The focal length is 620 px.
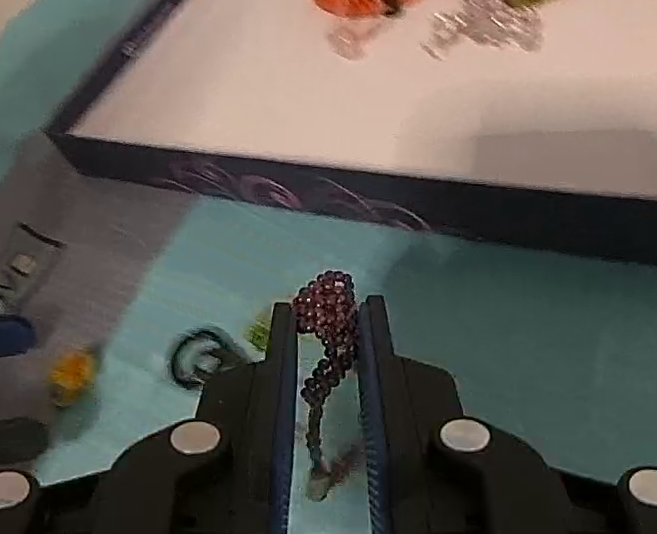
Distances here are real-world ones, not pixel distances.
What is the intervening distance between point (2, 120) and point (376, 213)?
1.059ft

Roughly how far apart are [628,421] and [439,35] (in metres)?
0.18

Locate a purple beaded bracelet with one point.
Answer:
(327,318)

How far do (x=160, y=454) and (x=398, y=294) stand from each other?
124 millimetres

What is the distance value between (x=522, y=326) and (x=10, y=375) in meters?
0.20

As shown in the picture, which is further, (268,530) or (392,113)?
(392,113)

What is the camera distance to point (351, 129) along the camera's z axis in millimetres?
243

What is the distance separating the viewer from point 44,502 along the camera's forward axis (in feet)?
0.24

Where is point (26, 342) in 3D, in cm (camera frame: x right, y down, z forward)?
(-12.1, 3.4, 22.6)

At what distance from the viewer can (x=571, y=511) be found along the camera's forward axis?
7.3 cm

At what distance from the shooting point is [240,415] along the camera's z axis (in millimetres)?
91

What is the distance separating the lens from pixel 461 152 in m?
0.21

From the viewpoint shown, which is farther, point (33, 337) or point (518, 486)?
point (33, 337)

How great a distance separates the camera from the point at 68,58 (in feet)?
1.33

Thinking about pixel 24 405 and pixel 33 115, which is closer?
pixel 24 405

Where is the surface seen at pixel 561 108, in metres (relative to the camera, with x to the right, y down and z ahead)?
(0.086, -0.056, 0.208)

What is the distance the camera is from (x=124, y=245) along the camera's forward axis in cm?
25.7

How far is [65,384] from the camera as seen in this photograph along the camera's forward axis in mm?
213
